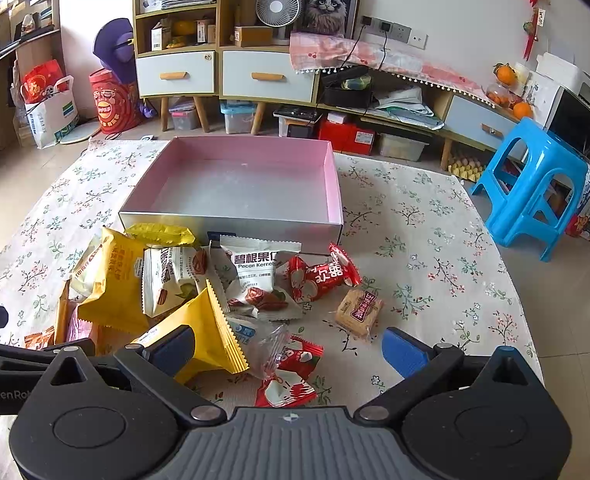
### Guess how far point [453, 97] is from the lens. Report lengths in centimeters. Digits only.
90.9

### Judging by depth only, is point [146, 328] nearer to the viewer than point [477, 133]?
yes

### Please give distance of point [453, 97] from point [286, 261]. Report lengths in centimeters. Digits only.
107.1

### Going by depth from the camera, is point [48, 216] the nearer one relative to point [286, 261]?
no

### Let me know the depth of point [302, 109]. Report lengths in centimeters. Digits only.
108.6

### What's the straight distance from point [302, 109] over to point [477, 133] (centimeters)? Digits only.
75.1

